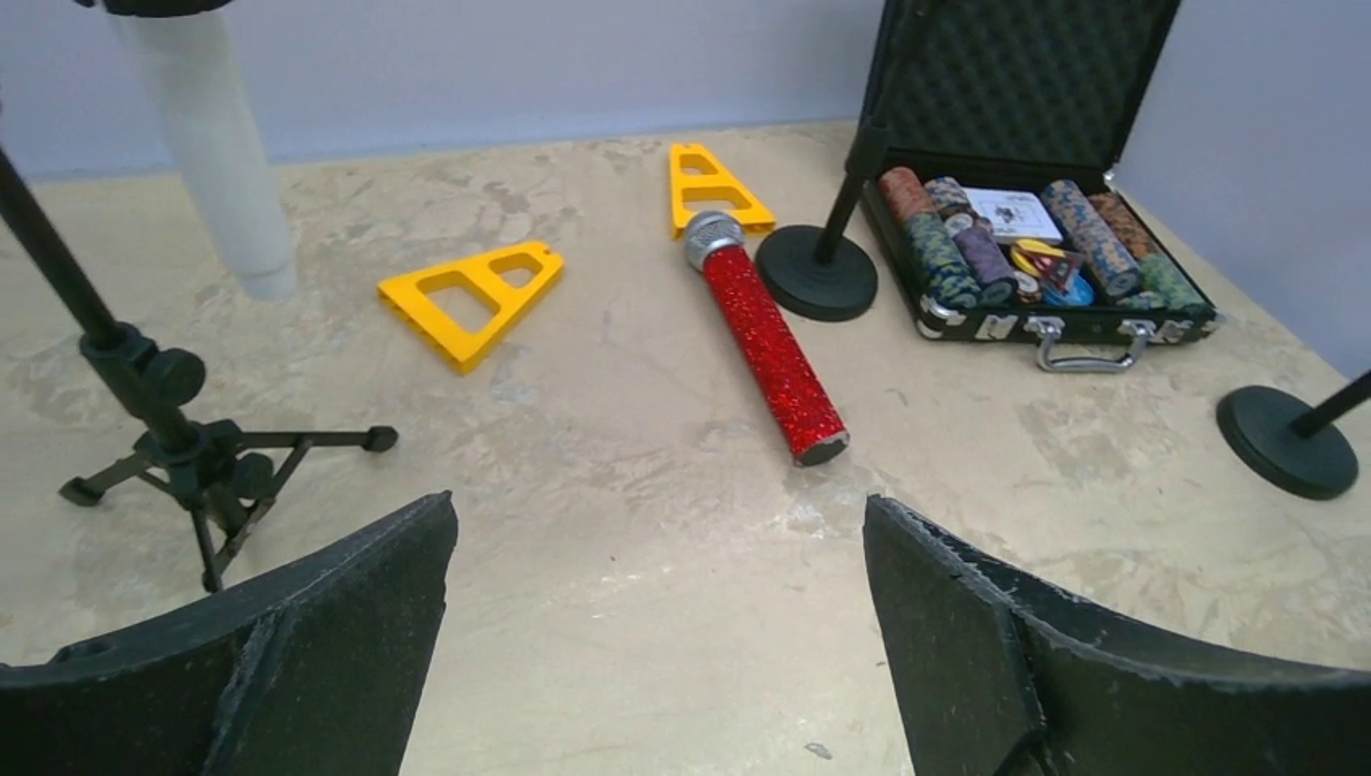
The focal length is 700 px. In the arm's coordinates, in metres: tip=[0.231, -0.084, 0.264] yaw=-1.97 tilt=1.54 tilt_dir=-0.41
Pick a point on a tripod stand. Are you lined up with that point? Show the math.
Tripod stand: at (220, 480)
Going straight down, the gripper lands at: (588, 773)
Gap right in the picture: about -0.182 m
Gap up in the picture: about 0.098 m
Picture right, in the arm's axes = (cos(yaw), sin(yaw)) = (cos(-1.97), sin(-1.97)) = (-0.389, -0.921)
Picture up, in the arm's axes = (-sin(yaw), cos(yaw)) = (0.921, -0.389)
Move = gap right * picture right + gap up * picture up = -0.182 * (-0.389, -0.921) + 0.098 * (0.921, -0.389) = (0.161, 0.130) m
Goal = tip + move = (0.231, -0.084) + (0.161, 0.130) = (0.392, 0.046) m
Length of the move = sqrt(0.161^2 + 0.130^2) = 0.207 m
Lined up (within 0.02 m)? 0.207 >= 0.02, so no
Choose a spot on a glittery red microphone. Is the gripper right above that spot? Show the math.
Glittery red microphone: at (717, 254)
Going straight down, the gripper lands at: (588, 773)
Gap right in the picture: about 0.064 m
Gap up in the picture: about 0.358 m
Picture right, in the arm's axes = (cos(yaw), sin(yaw)) = (cos(-1.97), sin(-1.97)) = (-0.389, -0.921)
Picture up, in the arm's axes = (-sin(yaw), cos(yaw)) = (0.921, -0.389)
Move = gap right * picture right + gap up * picture up = 0.064 * (-0.389, -0.921) + 0.358 * (0.921, -0.389) = (0.305, -0.198) m
Goal = tip + move = (0.231, -0.084) + (0.305, -0.198) = (0.536, -0.282) m
Length of the move = sqrt(0.305^2 + (-0.198)^2) = 0.364 m
Lined up (within 0.02 m)? 0.364 >= 0.02, so no
